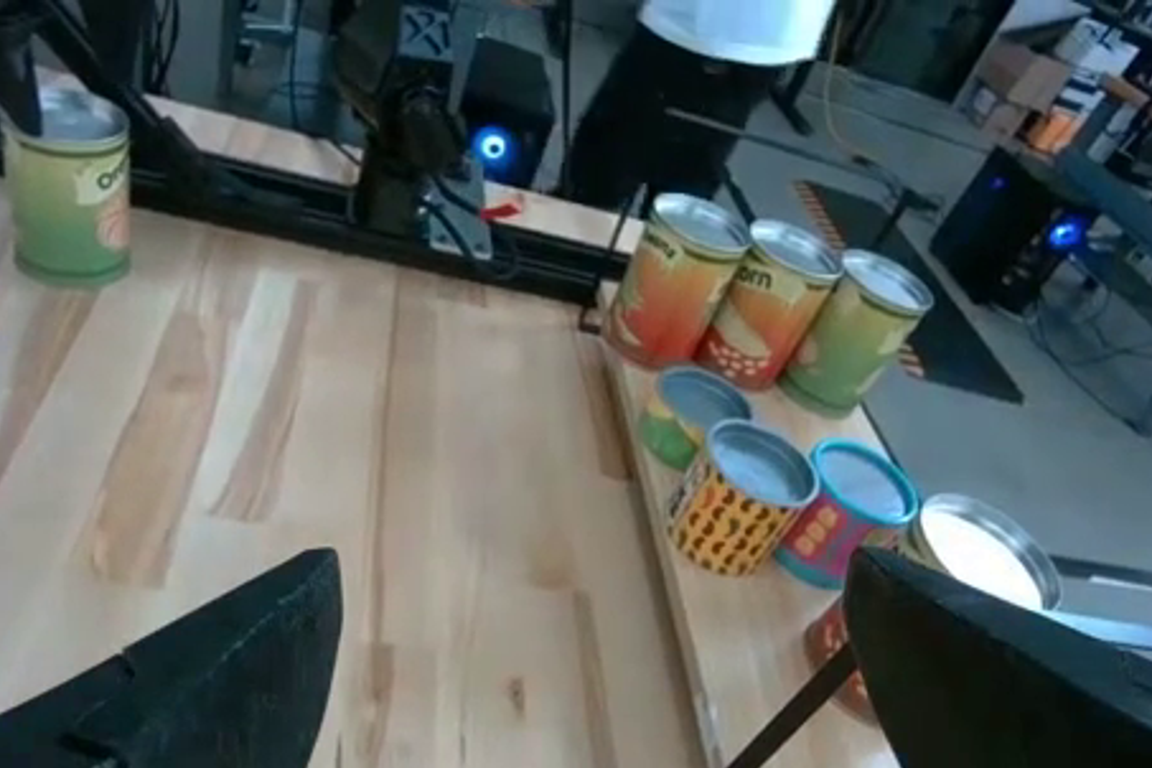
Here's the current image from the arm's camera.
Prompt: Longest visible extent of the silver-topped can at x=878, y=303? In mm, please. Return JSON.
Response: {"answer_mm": 111}

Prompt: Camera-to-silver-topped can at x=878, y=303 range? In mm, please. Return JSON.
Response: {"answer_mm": 537}

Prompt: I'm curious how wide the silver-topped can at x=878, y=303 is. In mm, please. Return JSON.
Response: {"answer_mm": 59}

